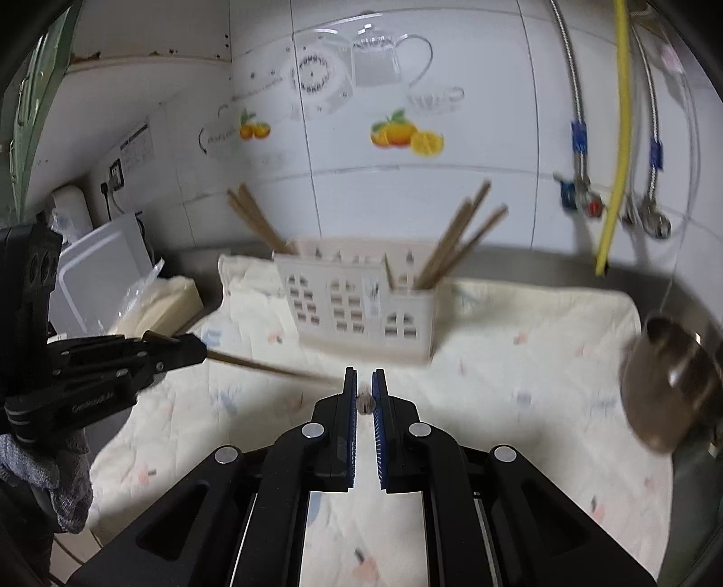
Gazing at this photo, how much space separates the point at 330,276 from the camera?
0.300 m

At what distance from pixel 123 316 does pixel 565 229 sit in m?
0.777

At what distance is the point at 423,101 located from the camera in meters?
0.283

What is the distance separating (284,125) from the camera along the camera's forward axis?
34.9cm

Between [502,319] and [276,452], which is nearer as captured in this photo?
[276,452]

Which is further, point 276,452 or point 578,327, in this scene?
point 578,327

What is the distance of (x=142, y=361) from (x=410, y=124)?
38.1 cm

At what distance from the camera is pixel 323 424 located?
0.085 m

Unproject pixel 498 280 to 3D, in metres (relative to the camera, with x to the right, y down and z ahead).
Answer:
(0.197, -0.039, 0.364)

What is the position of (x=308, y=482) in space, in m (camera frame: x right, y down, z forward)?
(-0.014, 0.047, 0.063)

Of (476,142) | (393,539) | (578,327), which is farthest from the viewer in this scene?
(578,327)

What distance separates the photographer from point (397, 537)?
169mm

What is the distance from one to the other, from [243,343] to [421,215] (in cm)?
33.2

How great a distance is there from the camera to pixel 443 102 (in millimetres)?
276

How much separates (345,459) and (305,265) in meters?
0.260

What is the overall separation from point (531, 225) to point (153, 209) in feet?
2.612

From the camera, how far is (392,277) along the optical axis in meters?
0.343

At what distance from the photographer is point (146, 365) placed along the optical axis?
121 mm

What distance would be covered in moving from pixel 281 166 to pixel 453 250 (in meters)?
0.312

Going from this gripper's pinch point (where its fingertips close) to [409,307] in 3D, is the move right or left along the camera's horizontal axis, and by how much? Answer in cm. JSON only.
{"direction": "right", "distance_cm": 5.1}

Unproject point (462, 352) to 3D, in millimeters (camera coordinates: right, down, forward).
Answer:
(133, 61, 347)

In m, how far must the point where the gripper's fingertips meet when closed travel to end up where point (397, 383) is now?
0.202

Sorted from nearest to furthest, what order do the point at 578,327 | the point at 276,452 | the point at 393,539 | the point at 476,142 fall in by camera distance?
the point at 276,452
the point at 393,539
the point at 476,142
the point at 578,327

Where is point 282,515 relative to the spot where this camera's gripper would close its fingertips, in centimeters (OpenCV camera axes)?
(-1.8, 0.9, -8.3)

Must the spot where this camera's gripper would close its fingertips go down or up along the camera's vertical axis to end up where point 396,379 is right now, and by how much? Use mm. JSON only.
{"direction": "down", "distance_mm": 51}

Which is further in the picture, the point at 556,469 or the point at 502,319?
the point at 502,319

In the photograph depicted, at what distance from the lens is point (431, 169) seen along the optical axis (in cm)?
33.5
